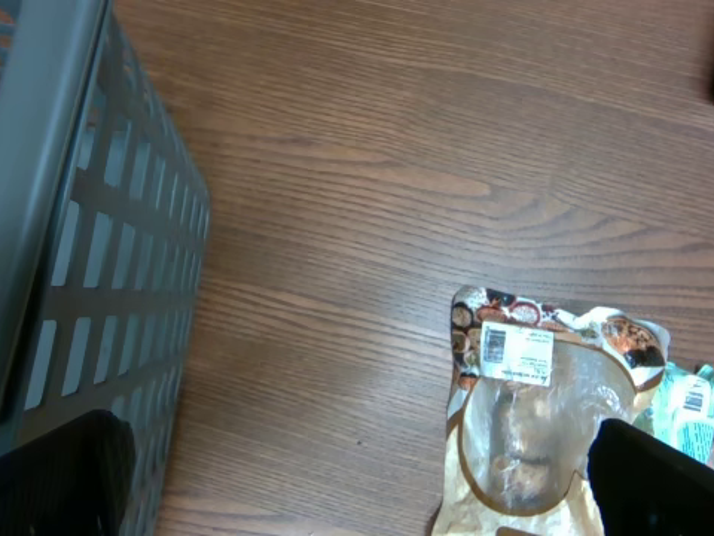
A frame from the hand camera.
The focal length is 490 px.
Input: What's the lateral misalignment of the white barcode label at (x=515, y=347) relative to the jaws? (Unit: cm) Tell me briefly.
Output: It's 11.1 cm to the right.
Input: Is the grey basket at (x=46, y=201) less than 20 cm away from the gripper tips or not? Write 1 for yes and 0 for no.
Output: 1
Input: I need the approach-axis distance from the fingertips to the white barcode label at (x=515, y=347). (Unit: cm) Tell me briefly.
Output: The white barcode label at (x=515, y=347): 21.1 cm.
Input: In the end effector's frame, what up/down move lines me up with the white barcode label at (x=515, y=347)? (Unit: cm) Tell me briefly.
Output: Move the gripper 12.7 cm down.
